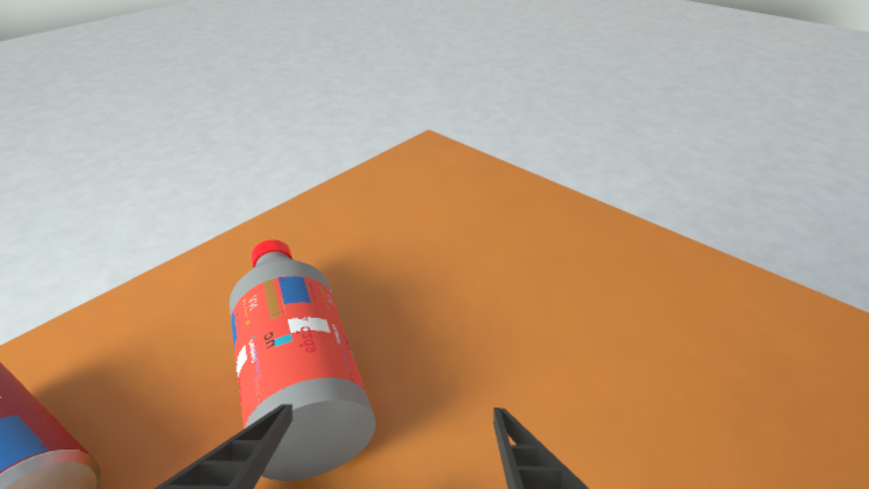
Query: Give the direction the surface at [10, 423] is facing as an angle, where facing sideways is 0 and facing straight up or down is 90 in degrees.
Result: 58
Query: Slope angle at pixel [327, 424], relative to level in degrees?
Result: 90
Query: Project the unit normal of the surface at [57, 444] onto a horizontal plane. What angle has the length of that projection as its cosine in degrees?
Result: 38
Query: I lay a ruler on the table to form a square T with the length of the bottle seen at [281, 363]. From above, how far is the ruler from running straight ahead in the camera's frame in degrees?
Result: 68
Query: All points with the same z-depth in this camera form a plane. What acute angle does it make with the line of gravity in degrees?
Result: 39
